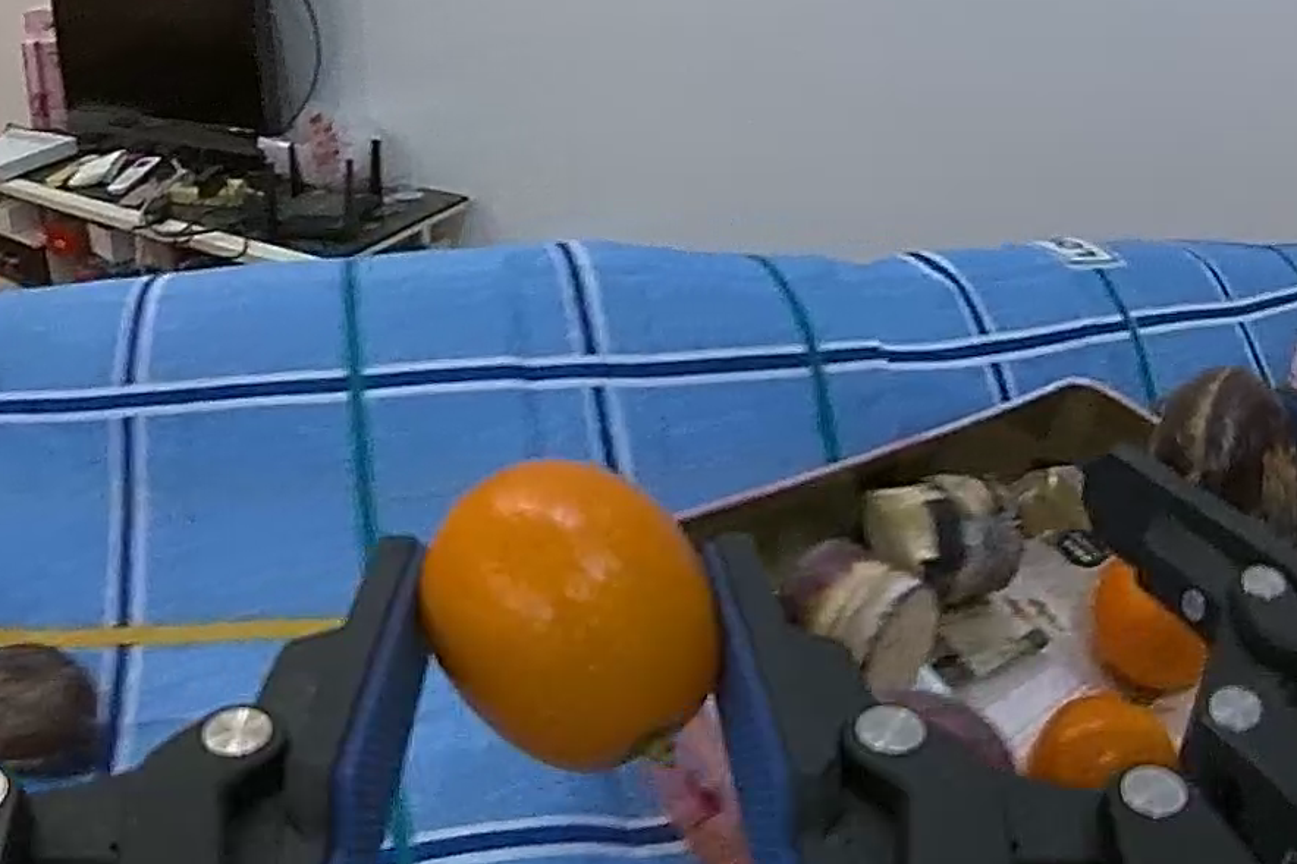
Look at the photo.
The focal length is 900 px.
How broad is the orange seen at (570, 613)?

0.03 meters

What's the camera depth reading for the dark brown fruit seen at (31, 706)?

0.18 meters

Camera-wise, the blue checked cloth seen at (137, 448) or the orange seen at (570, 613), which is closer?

The orange

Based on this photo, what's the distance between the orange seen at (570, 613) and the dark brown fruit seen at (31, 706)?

0.17 meters

